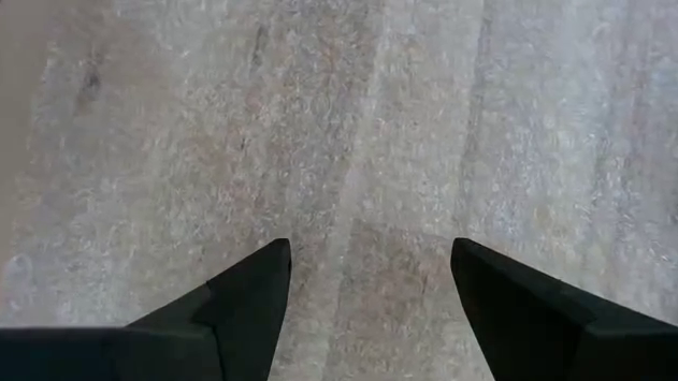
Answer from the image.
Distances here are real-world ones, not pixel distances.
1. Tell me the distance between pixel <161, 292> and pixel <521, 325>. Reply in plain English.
Measured point to point, pixel <161, 292> and pixel <521, 325> are 13.9cm apart.
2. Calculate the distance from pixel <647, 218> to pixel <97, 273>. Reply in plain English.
Between pixel <647, 218> and pixel <97, 273>, the distance is 26.2cm.
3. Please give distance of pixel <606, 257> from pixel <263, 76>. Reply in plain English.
Going straight from pixel <606, 257> to pixel <263, 76> covers 18.9cm.
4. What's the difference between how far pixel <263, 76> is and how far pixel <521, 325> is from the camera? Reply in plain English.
With pixel <521, 325> set to zero depth, pixel <263, 76> sits at 9.7cm.
